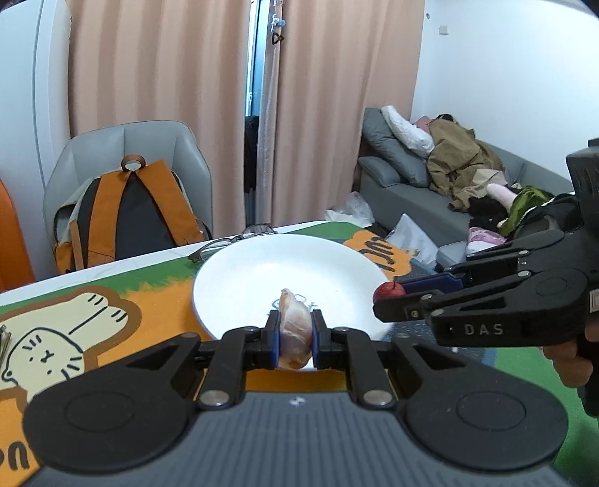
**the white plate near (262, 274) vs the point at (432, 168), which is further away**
the point at (432, 168)

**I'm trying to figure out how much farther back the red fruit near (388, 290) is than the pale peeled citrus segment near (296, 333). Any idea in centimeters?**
approx. 5.8 cm

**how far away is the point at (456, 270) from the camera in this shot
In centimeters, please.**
approx. 18.6 cm

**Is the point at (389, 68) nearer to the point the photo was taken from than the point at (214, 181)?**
no

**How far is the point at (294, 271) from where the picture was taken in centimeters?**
approx. 34.1 cm

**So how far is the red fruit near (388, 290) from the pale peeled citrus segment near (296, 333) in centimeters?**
approx. 8.8 cm

